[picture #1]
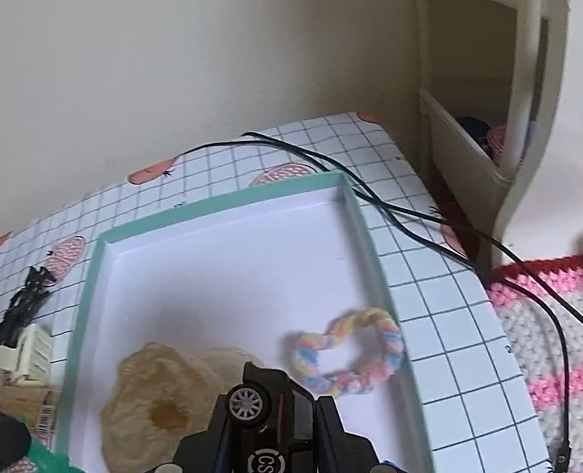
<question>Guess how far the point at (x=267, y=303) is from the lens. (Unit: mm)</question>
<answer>252 millimeters</answer>
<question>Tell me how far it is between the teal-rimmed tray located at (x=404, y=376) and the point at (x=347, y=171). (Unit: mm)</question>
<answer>209 millimeters</answer>
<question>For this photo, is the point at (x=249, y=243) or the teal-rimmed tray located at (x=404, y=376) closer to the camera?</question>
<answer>the teal-rimmed tray located at (x=404, y=376)</answer>
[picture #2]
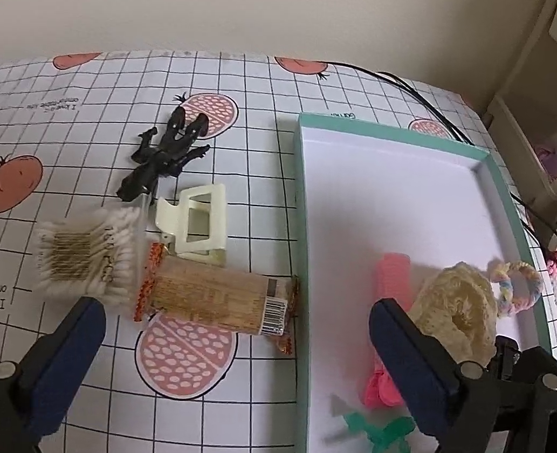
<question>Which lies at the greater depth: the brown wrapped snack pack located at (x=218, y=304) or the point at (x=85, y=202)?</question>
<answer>the point at (x=85, y=202)</answer>
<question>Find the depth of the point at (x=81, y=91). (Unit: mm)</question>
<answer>293 millimeters</answer>
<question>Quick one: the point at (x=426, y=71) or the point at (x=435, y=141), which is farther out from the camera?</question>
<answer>the point at (x=426, y=71)</answer>
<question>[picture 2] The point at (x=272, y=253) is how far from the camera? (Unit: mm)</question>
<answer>239 millimeters</answer>
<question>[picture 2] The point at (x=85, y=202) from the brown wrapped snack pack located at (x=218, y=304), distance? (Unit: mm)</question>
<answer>141 millimeters</answer>
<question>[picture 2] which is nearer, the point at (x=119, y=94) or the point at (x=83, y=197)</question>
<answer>the point at (x=83, y=197)</answer>
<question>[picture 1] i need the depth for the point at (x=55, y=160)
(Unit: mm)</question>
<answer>428 millimeters</answer>
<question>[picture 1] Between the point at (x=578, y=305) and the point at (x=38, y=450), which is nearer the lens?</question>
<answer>the point at (x=38, y=450)</answer>
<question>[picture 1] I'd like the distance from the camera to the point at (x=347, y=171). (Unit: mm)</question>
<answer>338 millimeters</answer>
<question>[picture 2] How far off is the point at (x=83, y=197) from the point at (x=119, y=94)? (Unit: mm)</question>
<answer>136 millimeters</answer>
